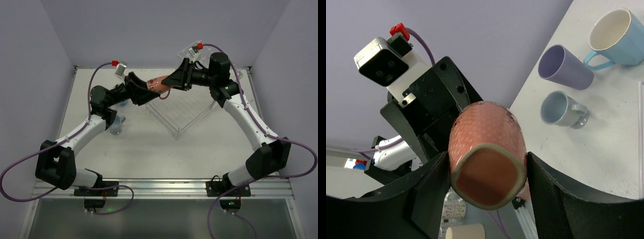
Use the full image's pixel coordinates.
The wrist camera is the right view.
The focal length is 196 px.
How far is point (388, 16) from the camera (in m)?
0.571
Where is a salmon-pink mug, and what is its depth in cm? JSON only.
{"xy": [485, 134], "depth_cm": 12.3}
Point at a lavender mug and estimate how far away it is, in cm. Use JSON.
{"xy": [564, 67], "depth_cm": 44.4}
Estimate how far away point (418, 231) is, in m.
0.076
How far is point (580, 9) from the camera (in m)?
0.604
